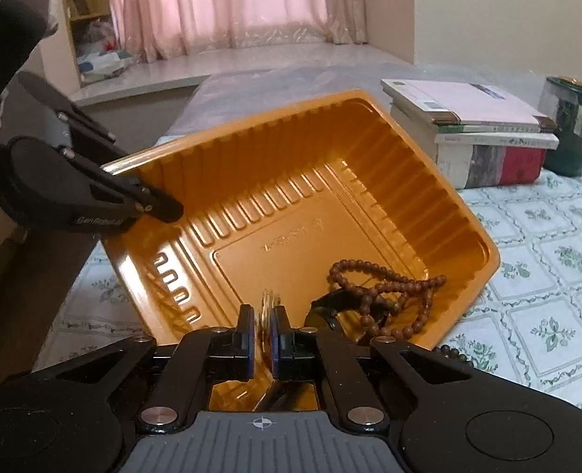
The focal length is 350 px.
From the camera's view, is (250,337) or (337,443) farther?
(250,337)

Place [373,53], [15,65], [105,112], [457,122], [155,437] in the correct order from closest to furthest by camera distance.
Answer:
1. [155,437]
2. [15,65]
3. [457,122]
4. [105,112]
5. [373,53]

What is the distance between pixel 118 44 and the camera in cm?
157.9

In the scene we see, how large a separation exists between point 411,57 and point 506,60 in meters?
0.435

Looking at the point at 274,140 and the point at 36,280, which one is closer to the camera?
the point at 274,140

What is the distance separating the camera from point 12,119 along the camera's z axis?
4.55 inches

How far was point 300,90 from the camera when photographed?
835 mm

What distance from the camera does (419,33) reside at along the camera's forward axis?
1.096 metres

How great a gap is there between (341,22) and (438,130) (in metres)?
1.629

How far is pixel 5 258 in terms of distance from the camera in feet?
3.647

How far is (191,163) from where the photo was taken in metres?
0.235

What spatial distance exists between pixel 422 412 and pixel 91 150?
228 mm

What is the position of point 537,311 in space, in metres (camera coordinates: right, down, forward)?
(0.233, 0.070, 0.267)

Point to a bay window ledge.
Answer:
[215, 61]

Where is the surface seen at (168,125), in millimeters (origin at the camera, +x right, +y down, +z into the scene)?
(-465, -427, 1254)

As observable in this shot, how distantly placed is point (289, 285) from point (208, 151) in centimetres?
11.7

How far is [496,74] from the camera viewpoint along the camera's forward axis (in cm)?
108.1

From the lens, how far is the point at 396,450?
0.050m
